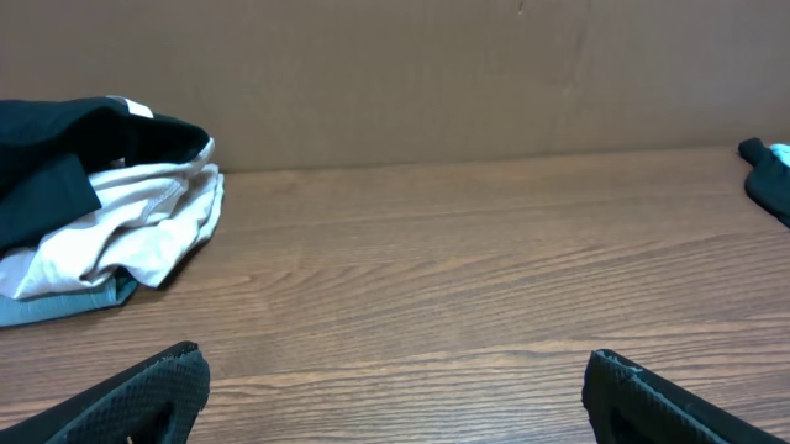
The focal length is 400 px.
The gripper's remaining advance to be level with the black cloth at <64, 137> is 25.1 cm.
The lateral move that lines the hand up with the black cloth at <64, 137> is 27.2 cm to the left.
